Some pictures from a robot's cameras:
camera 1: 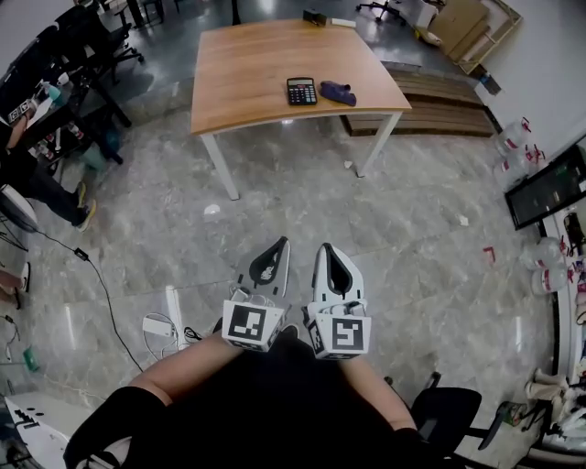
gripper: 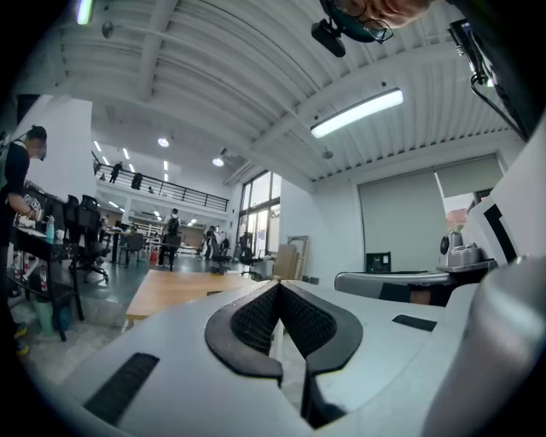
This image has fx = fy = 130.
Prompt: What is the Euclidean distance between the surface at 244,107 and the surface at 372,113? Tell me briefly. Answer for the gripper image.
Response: Around 1.64 m, point to point.

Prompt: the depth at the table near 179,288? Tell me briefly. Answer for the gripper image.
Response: Roughly 0.75 m.

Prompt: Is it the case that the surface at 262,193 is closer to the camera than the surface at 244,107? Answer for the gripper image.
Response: no

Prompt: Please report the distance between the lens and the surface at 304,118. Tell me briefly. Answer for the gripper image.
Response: 1.43 m from the camera.

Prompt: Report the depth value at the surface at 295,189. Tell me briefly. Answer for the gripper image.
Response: Roughly 3.94 m.

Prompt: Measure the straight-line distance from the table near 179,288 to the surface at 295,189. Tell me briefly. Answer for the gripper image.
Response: Best guess: 3.72 m.

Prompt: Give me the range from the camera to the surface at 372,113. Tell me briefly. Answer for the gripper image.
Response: About 1.03 m from the camera.

